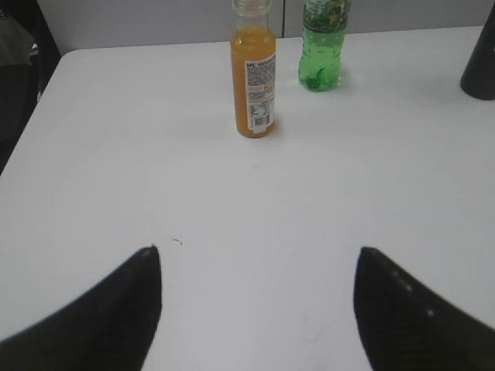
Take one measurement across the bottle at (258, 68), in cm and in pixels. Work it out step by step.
Physical span ~ 4.9 cm
Opposite edges: (232, 68), (274, 68)
Span in the image = 274 - 232 = 42 px
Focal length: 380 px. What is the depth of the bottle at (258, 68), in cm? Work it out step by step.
Distance = focal length * physical span / span in the image = 380 * 4.9 / 42 = 44.3 cm
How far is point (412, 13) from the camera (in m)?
0.67
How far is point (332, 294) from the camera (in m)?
0.36
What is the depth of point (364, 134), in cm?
50.8
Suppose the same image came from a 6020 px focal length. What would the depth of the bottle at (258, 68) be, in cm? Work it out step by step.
Distance = focal length * physical span / span in the image = 6020 * 4.9 / 42 = 702.3 cm
